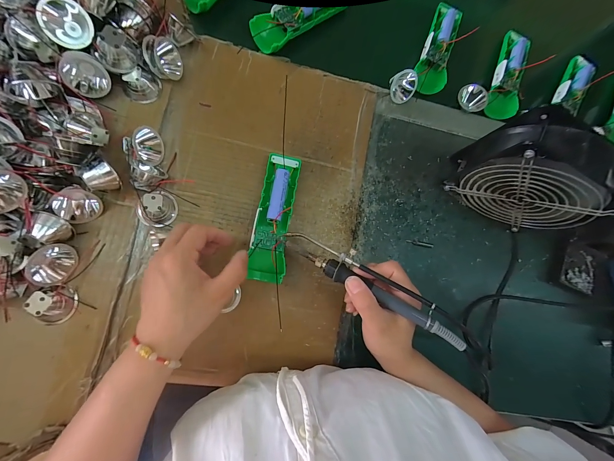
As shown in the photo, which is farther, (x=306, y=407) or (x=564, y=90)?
(x=564, y=90)

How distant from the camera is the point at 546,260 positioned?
376mm

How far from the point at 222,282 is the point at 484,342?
1.159ft

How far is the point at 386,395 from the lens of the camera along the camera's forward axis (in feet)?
0.751

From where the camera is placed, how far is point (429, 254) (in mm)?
373

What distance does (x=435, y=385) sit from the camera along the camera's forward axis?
0.892 ft

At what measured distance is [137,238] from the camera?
0.309 meters

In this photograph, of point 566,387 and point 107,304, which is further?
point 566,387

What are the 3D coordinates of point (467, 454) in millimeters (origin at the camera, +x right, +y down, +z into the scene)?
(116, 162, 190)

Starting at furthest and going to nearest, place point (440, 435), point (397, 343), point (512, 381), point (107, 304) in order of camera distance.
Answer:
point (512, 381), point (107, 304), point (397, 343), point (440, 435)

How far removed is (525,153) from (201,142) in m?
0.355

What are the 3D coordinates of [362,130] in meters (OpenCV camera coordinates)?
(0.078, -0.140, 0.365)

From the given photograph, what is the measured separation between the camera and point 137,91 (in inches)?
12.17

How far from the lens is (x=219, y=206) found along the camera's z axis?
33.3 cm

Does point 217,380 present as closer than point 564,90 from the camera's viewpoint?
Yes

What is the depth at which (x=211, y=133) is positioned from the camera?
33.9cm

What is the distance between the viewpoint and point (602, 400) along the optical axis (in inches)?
13.96

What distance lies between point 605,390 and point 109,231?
2.177 ft

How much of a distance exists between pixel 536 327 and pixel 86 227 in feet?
1.929

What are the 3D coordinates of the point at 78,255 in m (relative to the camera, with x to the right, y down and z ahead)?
(-0.252, 0.027, 0.288)

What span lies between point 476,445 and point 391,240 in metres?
0.228

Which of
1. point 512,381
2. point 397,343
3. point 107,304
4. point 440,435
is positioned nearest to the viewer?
point 440,435

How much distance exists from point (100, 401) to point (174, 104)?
315mm
